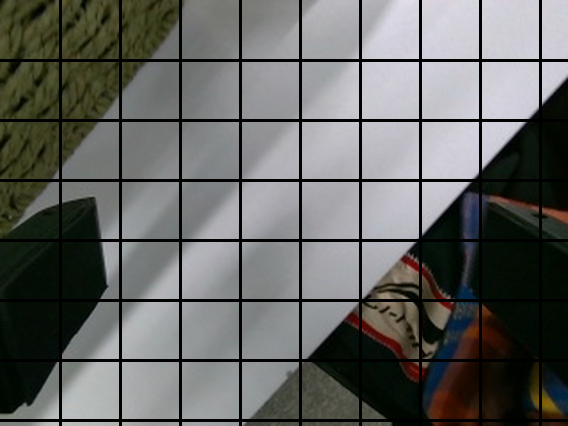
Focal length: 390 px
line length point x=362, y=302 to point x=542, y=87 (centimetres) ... 15.6
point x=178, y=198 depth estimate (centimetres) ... 15.8
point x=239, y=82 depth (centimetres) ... 15.5
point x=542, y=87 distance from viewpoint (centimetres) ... 16.6
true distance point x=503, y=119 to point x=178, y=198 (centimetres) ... 14.0
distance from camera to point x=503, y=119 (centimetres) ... 16.6
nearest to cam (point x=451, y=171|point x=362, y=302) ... point x=451, y=171
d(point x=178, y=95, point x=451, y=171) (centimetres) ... 11.8
